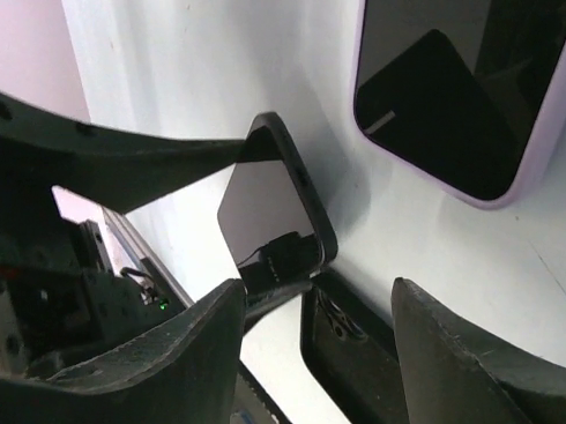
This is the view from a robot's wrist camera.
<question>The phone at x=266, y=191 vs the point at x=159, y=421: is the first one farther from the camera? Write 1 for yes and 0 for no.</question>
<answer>1</answer>
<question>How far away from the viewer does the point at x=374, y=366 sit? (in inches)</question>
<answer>8.8 in.</answer>
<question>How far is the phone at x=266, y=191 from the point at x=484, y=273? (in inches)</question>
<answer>4.2 in.</answer>
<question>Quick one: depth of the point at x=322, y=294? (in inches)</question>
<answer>9.5 in.</answer>
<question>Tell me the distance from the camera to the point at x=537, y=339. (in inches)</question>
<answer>5.8 in.</answer>
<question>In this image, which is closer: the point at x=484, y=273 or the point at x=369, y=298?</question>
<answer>The point at x=484, y=273.</answer>
